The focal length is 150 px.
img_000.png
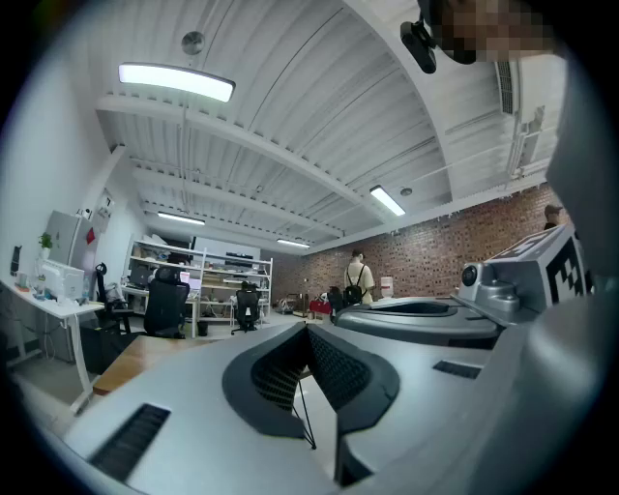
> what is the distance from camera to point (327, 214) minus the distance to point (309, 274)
-1.87 m
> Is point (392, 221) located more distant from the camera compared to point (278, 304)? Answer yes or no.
No
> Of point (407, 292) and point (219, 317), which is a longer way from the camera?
Point (219, 317)
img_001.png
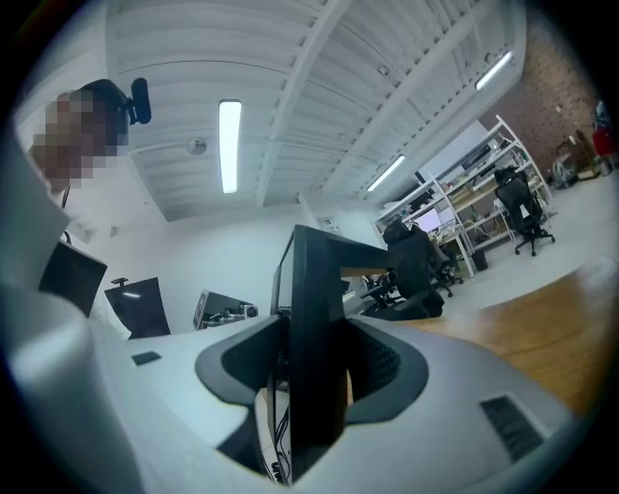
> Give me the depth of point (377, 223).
3.97 m
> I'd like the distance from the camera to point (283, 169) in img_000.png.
2.20 m
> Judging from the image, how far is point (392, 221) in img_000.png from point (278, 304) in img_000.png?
5.50 m
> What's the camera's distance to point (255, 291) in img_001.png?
2.19 m
